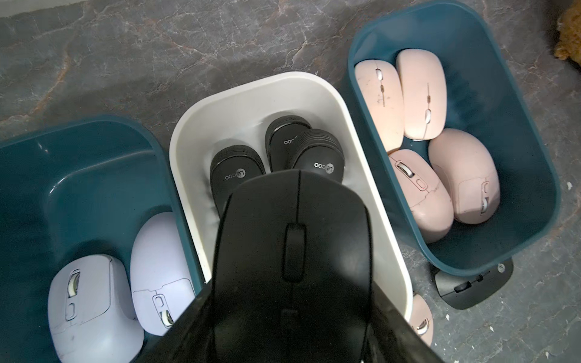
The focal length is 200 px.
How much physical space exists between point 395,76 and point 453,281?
0.23 meters

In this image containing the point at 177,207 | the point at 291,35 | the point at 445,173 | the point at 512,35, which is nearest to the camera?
the point at 177,207

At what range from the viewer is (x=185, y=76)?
24.3 centimetres

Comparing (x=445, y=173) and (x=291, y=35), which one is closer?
(x=445, y=173)

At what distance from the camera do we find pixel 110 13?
242 mm

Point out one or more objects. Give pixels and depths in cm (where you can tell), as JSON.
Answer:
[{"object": "binned black mice", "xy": [235, 175], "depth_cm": 20.3}, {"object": "matte black mouse", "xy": [292, 251]}]

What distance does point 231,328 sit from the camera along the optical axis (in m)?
0.07

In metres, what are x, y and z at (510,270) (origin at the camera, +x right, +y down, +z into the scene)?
(0.245, 0.102, 0.227)

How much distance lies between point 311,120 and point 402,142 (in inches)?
4.86

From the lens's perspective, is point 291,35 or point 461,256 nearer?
point 461,256

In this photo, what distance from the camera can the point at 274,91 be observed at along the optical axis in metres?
0.20

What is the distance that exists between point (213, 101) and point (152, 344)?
0.782ft

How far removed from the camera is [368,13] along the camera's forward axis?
27.4 centimetres

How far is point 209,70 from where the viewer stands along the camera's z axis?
9.68 inches

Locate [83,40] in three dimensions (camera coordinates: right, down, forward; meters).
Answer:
(-0.240, -0.145, 0.236)

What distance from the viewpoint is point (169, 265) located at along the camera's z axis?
0.617ft

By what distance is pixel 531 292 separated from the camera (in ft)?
0.84

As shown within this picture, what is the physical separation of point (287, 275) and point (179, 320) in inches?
1.63
